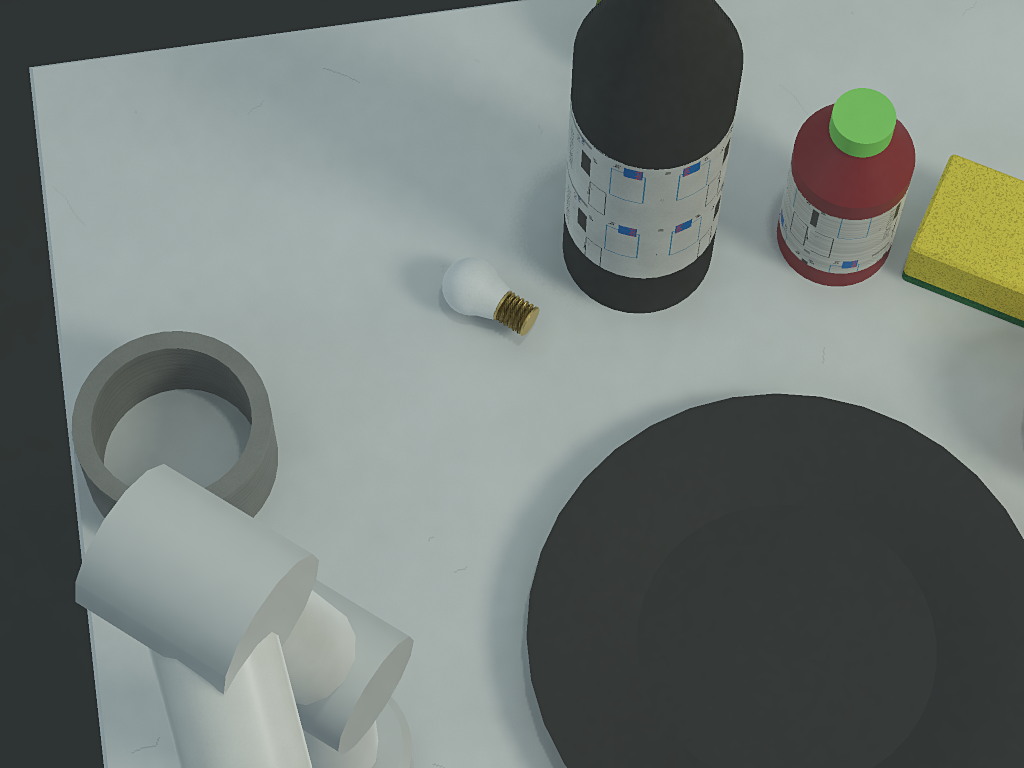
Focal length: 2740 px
distance from camera to the bulb located at (486,295)	1.35 m
the bottle located at (845,189) range from camera	1.30 m
direct distance the bottle located at (845,189)–the bulb located at (486,295)	0.18 m
depth at the point at (701,159)	1.24 m
viewer distance to the point at (237,240)	1.39 m
the plate located at (781,599) distance from lens	1.31 m
